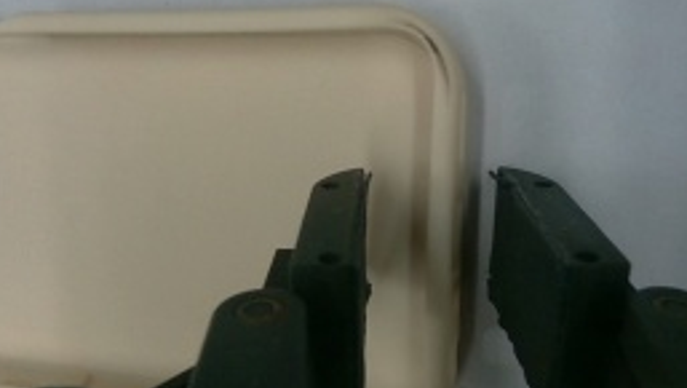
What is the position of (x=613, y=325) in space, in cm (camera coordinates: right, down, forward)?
(3.2, 1.6, 6.8)

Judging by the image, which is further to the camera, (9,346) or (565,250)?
(9,346)

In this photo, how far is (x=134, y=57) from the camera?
0.13 m

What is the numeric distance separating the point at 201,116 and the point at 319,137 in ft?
0.09

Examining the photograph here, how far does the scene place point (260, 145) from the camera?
0.396 feet

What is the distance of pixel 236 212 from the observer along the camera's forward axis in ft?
0.41

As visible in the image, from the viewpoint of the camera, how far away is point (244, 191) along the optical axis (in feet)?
0.41

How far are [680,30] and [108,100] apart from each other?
0.377 feet

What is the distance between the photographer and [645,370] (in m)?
0.06

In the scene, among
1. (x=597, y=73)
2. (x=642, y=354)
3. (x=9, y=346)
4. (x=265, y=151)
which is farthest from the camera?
(x=9, y=346)

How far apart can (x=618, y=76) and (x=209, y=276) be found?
92 mm

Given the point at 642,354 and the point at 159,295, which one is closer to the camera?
the point at 642,354

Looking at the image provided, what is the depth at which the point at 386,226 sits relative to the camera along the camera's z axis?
115 millimetres

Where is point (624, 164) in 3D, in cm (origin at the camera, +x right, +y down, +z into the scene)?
(5.1, -0.5, 10.1)

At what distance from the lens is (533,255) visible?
76 millimetres

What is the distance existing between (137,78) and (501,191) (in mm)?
81

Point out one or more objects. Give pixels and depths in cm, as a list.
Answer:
- phone case (151,188): 13.0 cm

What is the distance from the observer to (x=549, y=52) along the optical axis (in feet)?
0.34
